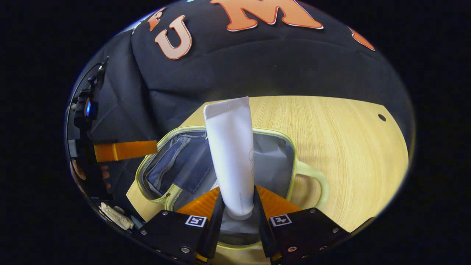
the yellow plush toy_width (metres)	Can't see any yellow plush toy.
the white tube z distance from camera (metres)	0.087
